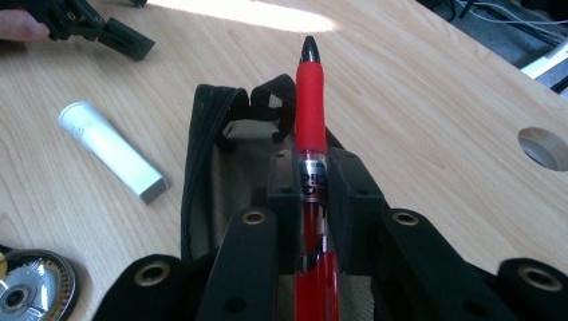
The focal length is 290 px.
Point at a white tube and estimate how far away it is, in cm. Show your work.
Location: (110, 151)
Endpoints: (66, 105), (157, 196)
Size in the image = sqrt((157 - 66)^2 + (196 - 105)^2) = 129 px
Real size: about 9.2 cm
Depth = focal length * real size / size in the image = 290 * 9.2 / 129 = 20.7 cm
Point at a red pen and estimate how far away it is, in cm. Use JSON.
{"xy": [310, 121], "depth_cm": 12.7}
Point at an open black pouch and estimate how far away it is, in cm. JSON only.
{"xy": [221, 174], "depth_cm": 21.4}
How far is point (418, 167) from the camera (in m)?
0.238
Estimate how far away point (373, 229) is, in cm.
7.7
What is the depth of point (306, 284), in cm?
9.1
